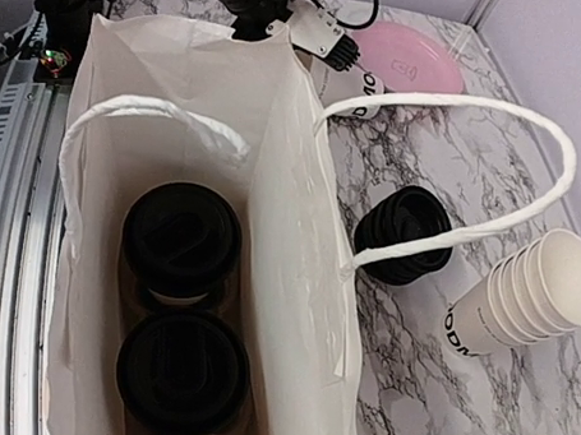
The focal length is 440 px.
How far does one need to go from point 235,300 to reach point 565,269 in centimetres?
29.6

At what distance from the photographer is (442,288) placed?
488mm

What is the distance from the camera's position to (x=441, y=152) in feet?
1.97

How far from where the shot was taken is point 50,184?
1.449 ft

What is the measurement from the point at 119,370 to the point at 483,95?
27.83 inches

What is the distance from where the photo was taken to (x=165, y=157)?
31.5 cm

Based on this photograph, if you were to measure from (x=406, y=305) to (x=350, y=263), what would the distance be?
1.087 feet

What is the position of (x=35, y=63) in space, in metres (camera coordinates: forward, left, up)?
(0.525, 0.357, 0.224)

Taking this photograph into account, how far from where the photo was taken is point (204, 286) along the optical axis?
302mm

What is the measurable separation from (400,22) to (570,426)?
72.3cm

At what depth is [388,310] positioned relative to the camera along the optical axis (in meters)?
0.46

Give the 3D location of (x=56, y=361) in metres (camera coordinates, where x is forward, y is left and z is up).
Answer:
(0.127, 0.078, -0.047)

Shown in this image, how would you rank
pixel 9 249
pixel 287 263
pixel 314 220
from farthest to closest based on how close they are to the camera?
pixel 9 249 → pixel 287 263 → pixel 314 220

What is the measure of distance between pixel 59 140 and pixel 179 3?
1.073 ft

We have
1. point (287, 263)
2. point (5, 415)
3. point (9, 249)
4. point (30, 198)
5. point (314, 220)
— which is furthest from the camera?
point (30, 198)

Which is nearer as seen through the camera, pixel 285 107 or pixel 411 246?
pixel 411 246

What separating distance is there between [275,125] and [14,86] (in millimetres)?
445

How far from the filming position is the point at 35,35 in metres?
0.56

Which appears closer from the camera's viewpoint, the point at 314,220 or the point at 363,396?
the point at 314,220

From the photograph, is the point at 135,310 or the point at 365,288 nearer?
the point at 135,310

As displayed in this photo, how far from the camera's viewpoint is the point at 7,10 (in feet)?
1.87

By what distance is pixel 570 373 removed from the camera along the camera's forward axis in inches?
18.59

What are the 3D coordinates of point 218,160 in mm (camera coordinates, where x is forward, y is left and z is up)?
(323, 53, 43)
